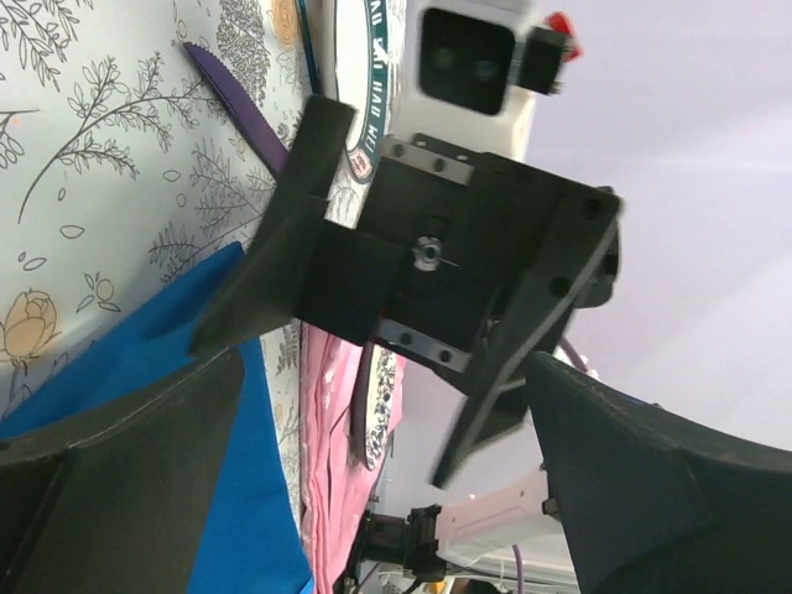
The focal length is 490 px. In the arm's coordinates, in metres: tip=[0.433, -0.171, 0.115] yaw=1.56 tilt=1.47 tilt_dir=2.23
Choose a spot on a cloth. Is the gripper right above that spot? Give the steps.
Cloth: pixel (251, 553)
Where the gripper would land: (128, 347)
Error right in the picture ≈ 0.088 m
Error up in the picture ≈ -0.151 m
Picture right, in the arm's axes = (cos(yaw), sin(yaw)) = (cos(1.56), sin(1.56)) = (0.011, 1.000)
Picture up, in the arm's axes = (-sin(yaw), cos(yaw)) = (-1.000, 0.011)
Move = error right · picture right + error up · picture up = 0.088 · (0.011, 1.000) + (-0.151) · (-1.000, 0.011) = (0.152, 0.086) m
New position = tip + move = (0.433, -0.171) + (0.152, 0.086) = (0.585, -0.085) m
Distance to move = √(0.152² + 0.086²) = 0.175 m
Lined up (within 0.02 m)? 0.175 ≥ 0.02, so no
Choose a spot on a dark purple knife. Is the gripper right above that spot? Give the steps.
Dark purple knife: pixel (245, 116)
Where the gripper would land: (128, 347)
Error right in the picture ≈ 0.103 m
Error up in the picture ≈ 0.088 m
Picture right, in the arm's axes = (cos(yaw), sin(yaw)) = (cos(1.56), sin(1.56)) = (0.011, 1.000)
Picture up, in the arm's axes = (-sin(yaw), cos(yaw)) = (-1.000, 0.011)
Move = error right · picture right + error up · picture up = 0.103 · (0.011, 1.000) + 0.088 · (-1.000, 0.011) = (-0.087, 0.104) m
New position = tip + move = (0.433, -0.171) + (-0.087, 0.104) = (0.346, -0.067) m
Distance to move = √((-0.087)² + 0.104²) = 0.136 m
Lined up (within 0.02 m)? 0.136 ≥ 0.02, so no
